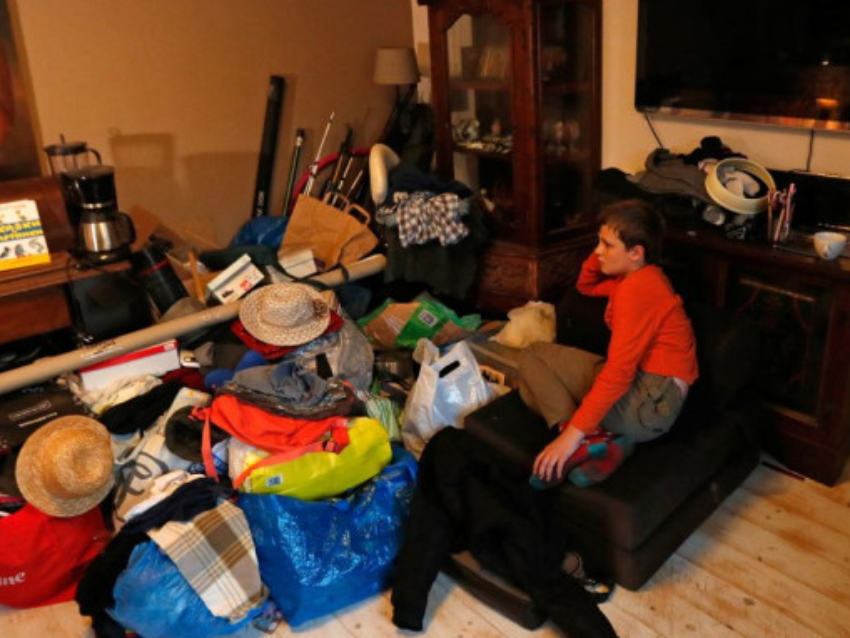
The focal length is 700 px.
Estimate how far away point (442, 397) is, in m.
2.18
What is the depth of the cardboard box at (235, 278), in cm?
257.4
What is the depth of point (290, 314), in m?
2.34
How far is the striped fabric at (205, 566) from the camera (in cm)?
171.5
